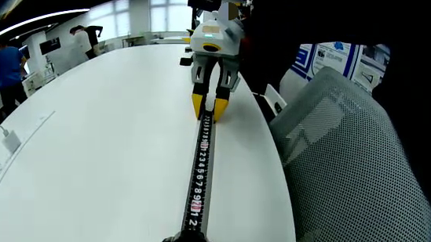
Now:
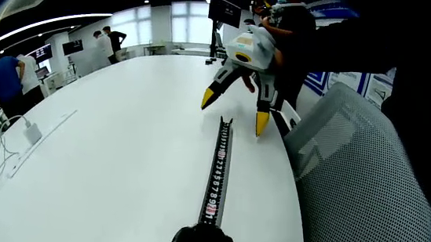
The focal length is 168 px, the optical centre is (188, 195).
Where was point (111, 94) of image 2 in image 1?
[90, 91]
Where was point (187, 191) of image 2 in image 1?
[171, 187]
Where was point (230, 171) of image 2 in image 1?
[214, 162]
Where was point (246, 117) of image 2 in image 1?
hidden
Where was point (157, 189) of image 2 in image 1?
[141, 188]
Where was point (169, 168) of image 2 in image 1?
[151, 164]
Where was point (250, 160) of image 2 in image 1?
[235, 149]
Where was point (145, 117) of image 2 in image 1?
[124, 111]
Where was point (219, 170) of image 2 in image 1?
[202, 162]
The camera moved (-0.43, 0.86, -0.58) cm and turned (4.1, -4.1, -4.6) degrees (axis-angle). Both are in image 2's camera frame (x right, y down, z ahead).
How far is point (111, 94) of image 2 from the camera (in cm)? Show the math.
Match in image 1: (90, 91)
Lens distortion: too large to triangulate
Depth by eye ≈ 45.0 cm
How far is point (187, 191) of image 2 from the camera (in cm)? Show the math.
Match in image 1: (171, 187)
Lens distortion: small
With the camera's turn undone = (171, 187) rotated by (-4.1, 4.1, 4.6) degrees = (183, 198)
Disparity in y = 198 - 191 = 7 px, too small to triangulate
Depth by eye ≈ 21.4 cm
